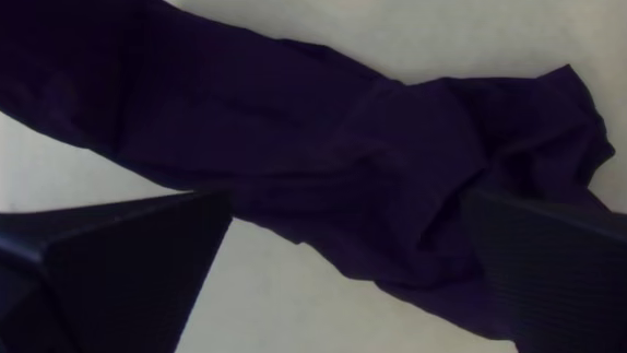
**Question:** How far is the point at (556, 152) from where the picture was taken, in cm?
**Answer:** About 18.2 centimeters

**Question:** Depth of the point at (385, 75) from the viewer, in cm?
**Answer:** About 24.5 centimeters

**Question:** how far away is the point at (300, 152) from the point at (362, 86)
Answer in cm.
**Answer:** About 5.7 centimeters

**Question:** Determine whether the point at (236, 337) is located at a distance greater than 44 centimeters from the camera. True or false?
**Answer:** False

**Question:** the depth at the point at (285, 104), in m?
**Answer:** About 0.235 meters

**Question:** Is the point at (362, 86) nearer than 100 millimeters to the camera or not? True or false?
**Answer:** False

